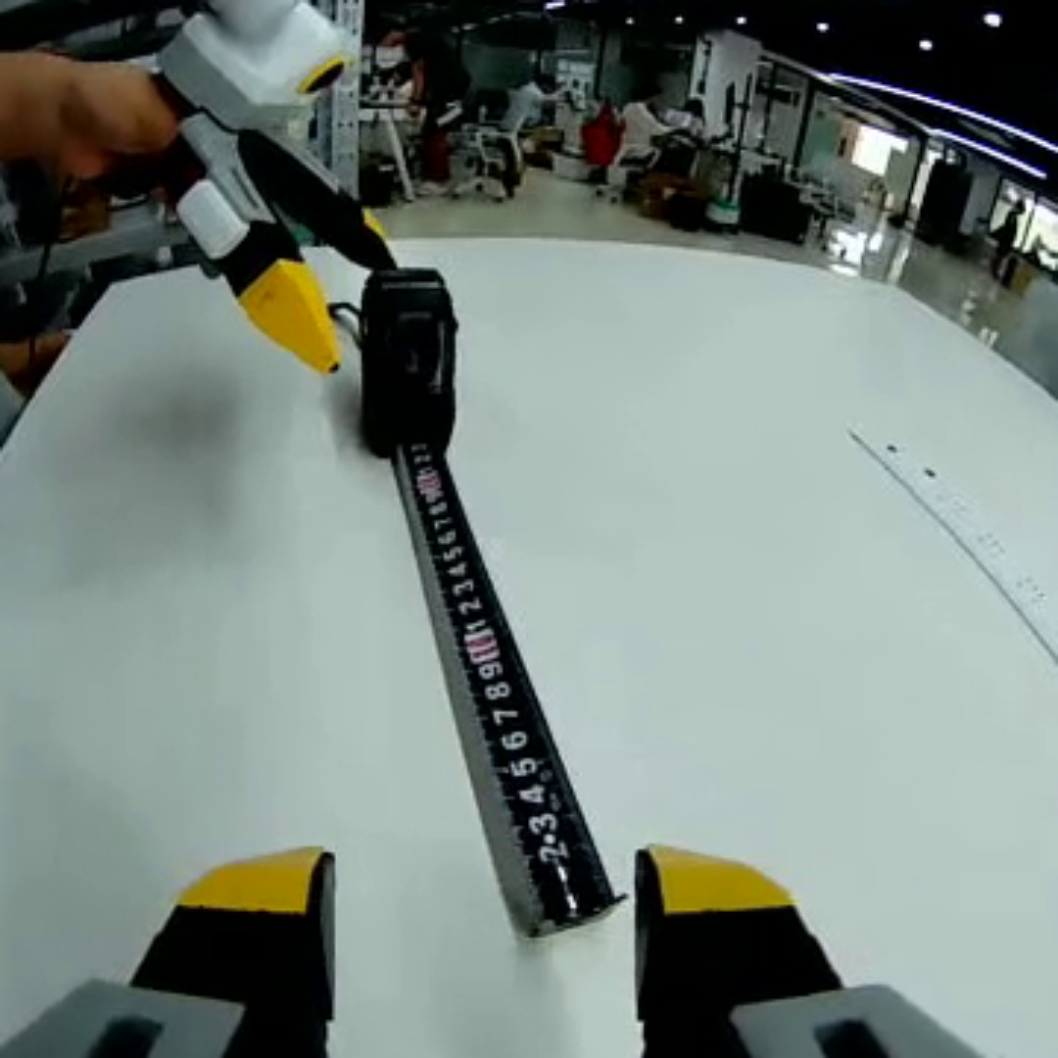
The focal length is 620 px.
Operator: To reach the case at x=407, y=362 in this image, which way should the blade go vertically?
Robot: up
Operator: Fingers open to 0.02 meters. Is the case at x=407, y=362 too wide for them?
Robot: yes
